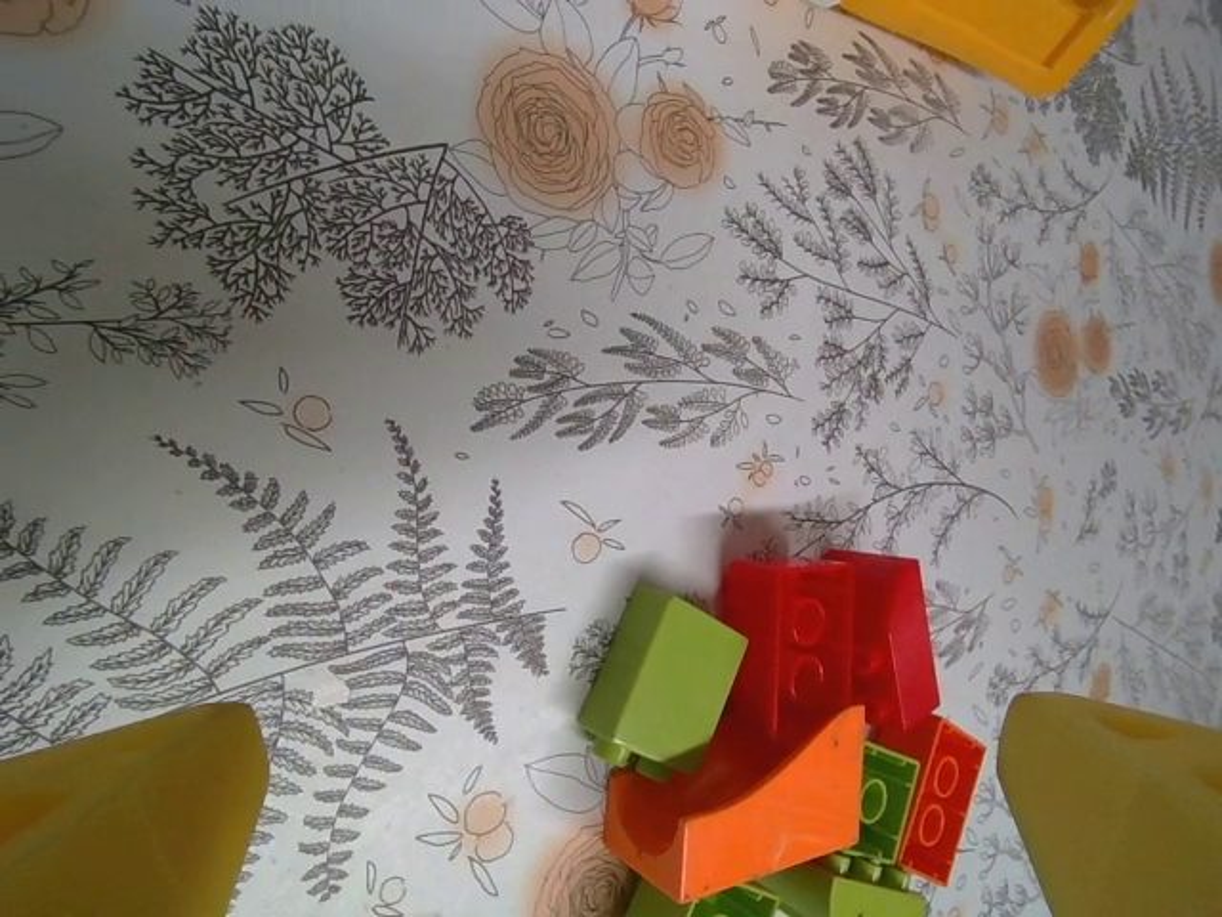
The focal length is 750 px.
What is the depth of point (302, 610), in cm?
15.0
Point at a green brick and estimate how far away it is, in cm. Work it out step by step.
Location: (659, 673)
Endpoints: (602, 661), (720, 712)
Apparent span = √((720 − 602)² + (712 − 661)²) = 129 px
Real span ≈ 3.4 cm
Depth = focal length × real span ÷ apparent span = 750 × 3.4 ÷ 129 = 19.8 cm
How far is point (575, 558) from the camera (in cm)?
18.8
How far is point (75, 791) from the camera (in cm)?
7.0
